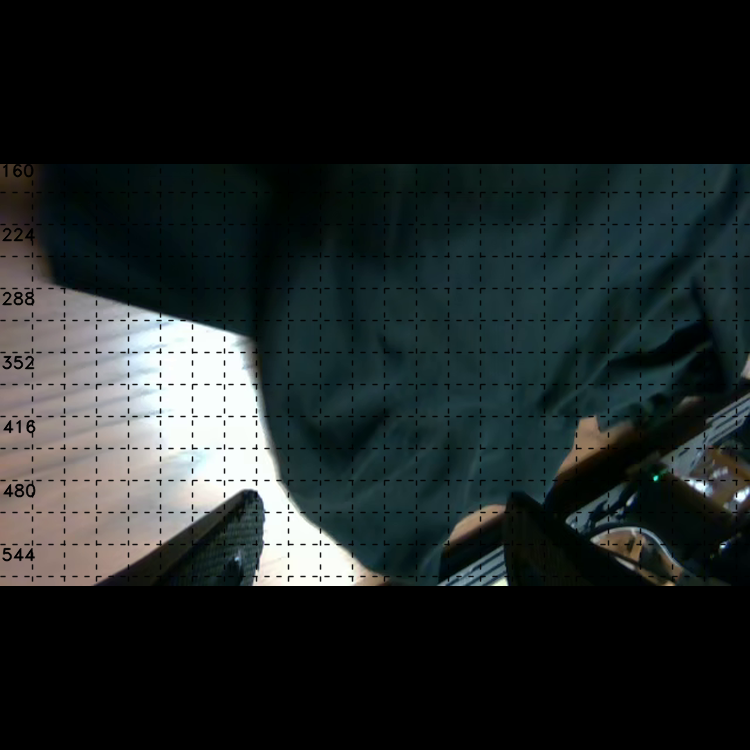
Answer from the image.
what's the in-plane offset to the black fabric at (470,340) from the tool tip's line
right: 4.5 cm, up: 0.7 cm
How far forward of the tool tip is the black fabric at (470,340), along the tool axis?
about 10.1 cm
